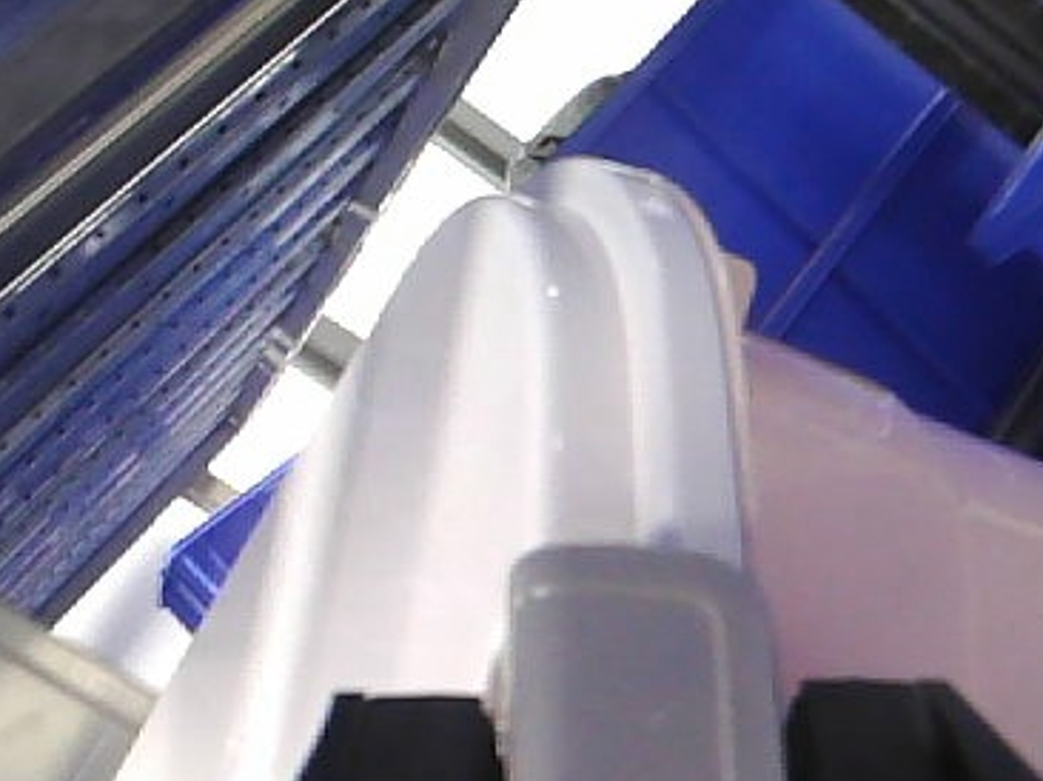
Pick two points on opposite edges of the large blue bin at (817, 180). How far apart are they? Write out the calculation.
True span ~ 32.1 cm
Edges: (657, 49), (1033, 358)
Apparent span = sqrt((1033 - 657)**2 + (358 - 49)**2) = 487 px
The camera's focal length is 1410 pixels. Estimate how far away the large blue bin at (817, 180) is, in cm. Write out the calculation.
Depth = focal length * true span / apparent span = 1410 * 32.1 / 487 = 92.9 cm
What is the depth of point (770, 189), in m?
0.916
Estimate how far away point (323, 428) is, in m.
0.183
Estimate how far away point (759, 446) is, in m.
0.160
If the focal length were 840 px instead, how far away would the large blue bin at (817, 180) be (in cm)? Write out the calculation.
Depth = focal length * true span / apparent span = 840 * 32.1 / 487 = 55.4 cm
